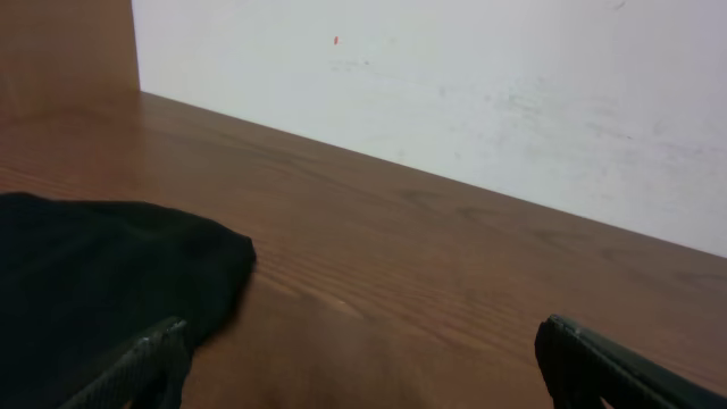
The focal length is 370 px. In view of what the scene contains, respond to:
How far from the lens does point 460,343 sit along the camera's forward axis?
12.56 inches

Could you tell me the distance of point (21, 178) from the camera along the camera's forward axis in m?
0.389

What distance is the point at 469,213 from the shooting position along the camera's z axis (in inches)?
20.75

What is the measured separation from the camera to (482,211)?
53.9cm

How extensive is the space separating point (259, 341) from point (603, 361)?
0.842 feet

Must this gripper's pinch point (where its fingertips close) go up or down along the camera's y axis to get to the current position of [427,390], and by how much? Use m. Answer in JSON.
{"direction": "down", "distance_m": 0.104}

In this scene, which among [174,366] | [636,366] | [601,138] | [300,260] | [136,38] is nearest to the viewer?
[636,366]

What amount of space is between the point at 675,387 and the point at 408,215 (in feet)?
1.402

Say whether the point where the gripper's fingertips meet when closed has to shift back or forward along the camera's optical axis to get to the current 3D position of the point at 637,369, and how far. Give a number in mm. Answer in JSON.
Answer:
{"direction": "back", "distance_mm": 31}

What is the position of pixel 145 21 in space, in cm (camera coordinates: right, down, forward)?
(-36.7, -30.7, 60.8)

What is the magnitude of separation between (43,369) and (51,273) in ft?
0.221

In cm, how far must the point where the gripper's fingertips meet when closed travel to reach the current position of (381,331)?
23.1

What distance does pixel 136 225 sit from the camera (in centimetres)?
29.4

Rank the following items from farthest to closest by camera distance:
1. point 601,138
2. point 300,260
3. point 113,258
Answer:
point 601,138 → point 300,260 → point 113,258

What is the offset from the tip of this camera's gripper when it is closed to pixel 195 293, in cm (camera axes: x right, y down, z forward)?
(-12.2, 3.0, 17.1)

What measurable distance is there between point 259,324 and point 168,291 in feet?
0.241

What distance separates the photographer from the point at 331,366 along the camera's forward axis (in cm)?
27.6

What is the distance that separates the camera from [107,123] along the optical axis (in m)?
0.535

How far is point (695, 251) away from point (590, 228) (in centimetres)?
17.6

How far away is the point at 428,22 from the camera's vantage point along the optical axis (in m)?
0.512

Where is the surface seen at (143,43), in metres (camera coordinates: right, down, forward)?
(-0.383, -0.278, 0.629)

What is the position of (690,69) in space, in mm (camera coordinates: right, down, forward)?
(416, -174, 469)

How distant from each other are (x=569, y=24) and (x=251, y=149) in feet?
1.543

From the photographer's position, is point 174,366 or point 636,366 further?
point 174,366

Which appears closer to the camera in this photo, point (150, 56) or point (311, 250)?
point (311, 250)

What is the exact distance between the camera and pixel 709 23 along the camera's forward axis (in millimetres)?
444

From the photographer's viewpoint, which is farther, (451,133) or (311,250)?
(451,133)
